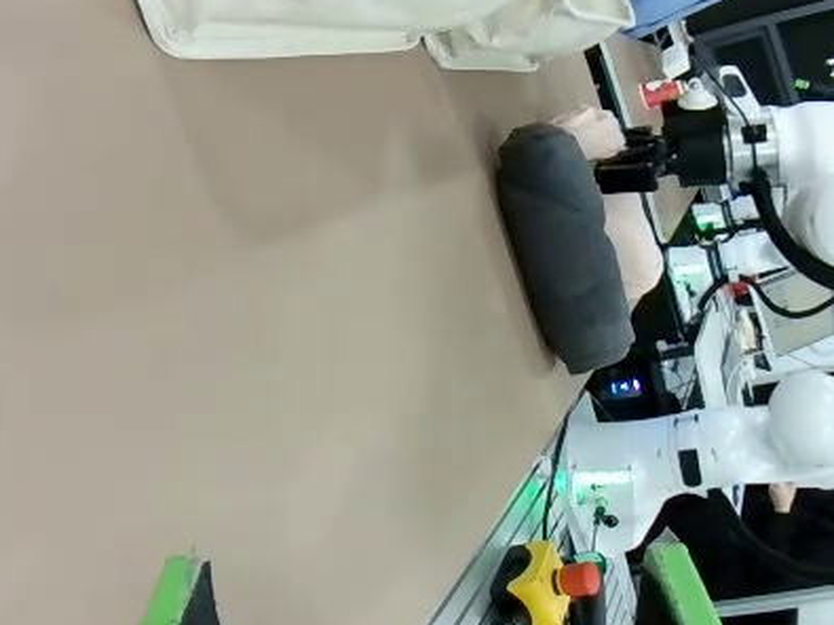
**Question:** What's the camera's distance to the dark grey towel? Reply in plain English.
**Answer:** It's about 602 mm away.

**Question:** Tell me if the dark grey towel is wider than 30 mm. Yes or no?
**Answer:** yes

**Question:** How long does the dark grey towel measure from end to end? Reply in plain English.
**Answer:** Around 209 mm, longest side.

